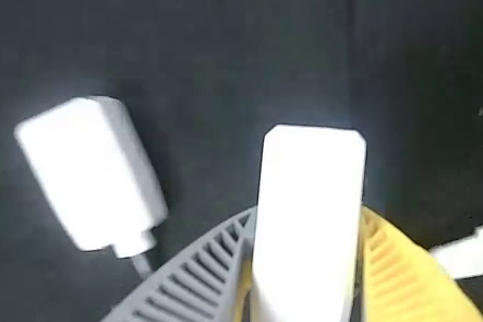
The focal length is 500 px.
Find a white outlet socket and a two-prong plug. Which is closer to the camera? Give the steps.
White outlet socket: at (310, 175), depth: about 11.0 cm
Two-prong plug: at (88, 173), depth: about 16.2 cm
Comparison: 11.0 < 16.2
Closer: white outlet socket
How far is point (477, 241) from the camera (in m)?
0.16
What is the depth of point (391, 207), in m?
0.17
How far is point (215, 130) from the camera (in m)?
0.17
